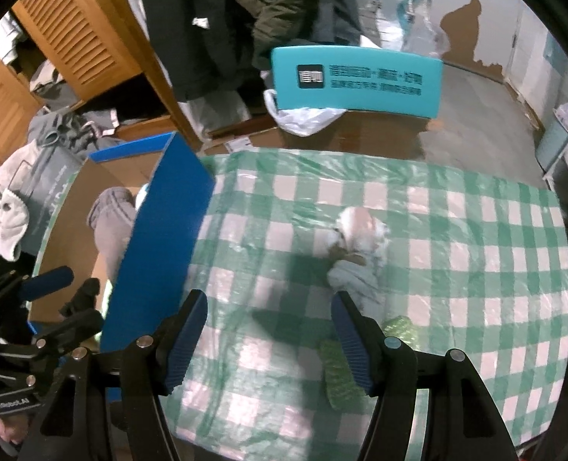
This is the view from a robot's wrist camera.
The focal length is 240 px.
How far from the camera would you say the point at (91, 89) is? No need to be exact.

22 inches

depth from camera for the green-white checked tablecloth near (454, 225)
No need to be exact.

10 inches

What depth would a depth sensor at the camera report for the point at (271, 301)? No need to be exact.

10 inches

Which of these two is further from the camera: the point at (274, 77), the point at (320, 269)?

the point at (274, 77)

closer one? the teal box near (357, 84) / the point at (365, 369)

the point at (365, 369)

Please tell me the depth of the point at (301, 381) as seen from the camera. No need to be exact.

9 inches

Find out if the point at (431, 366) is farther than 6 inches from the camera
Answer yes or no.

no

